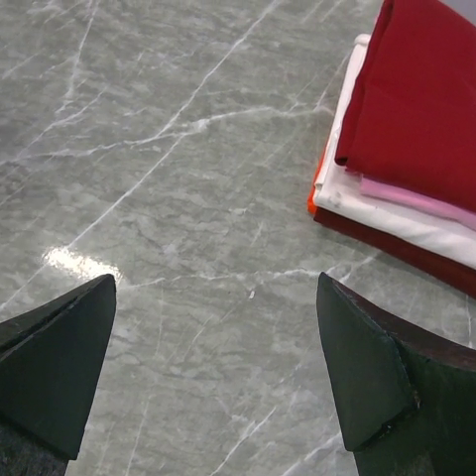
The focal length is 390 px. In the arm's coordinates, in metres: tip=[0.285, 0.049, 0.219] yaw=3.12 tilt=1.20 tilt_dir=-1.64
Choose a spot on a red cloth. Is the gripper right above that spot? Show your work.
Red cloth: pixel (439, 126)
Going straight down, the gripper lands at: (197, 330)
Error right in the image ≈ 0.189 m
Error up in the image ≈ 0.153 m
Image right, in the arm's axes = (cos(yaw), sin(yaw)) = (cos(3.12), sin(3.12)) = (-1.000, 0.022)
Image up, in the arm's axes = (-sin(yaw), cos(yaw)) = (-0.022, -1.000)
Move = error right × image right + error up × image up = 0.189 × (-1.000, 0.022) + 0.153 × (-0.022, -1.000) = (-0.192, -0.149) m
Target = tip + move = (0.285, 0.049) + (-0.192, -0.149) = (0.093, -0.100) m
Length of the move = √((-0.192)² + (-0.149)²) = 0.243 m
Lined up (within 0.02 m)? 0.243 ≥ 0.02, so no
